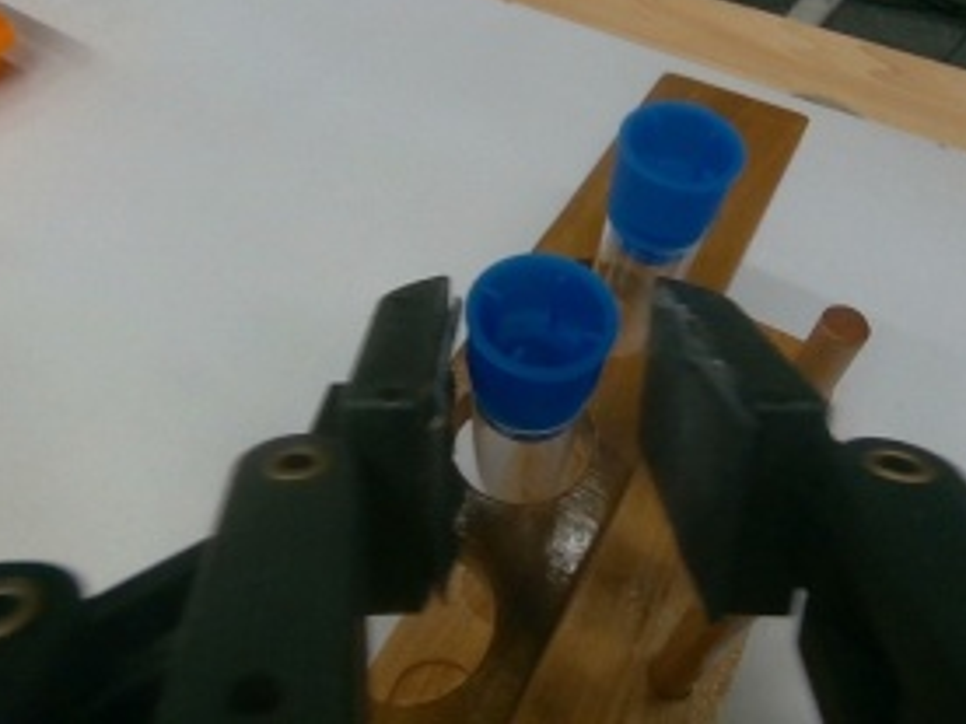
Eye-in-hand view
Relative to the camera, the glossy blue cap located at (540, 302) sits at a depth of 0.08 m.
